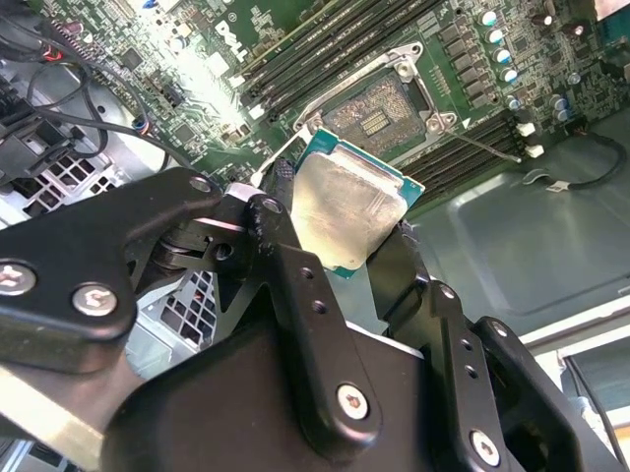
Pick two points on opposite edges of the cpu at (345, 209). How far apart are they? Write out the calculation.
Real span: about 4.2 cm
Edges: (294, 180), (389, 234)
Span in pixels = sqrt((389 - 294)^2 + (234 - 180)^2) = 109 px
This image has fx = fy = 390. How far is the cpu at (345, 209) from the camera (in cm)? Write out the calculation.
Distance from the camera = focal length * real span / span in pixels = 390 * 4.2 / 109 = 15.0 cm
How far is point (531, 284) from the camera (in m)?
0.226
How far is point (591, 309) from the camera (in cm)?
18.6
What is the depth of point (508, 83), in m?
0.266
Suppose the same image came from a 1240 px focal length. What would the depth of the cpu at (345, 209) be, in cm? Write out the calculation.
Distance from the camera = focal length * real span / span in pixels = 1240 * 4.2 / 109 = 47.8 cm
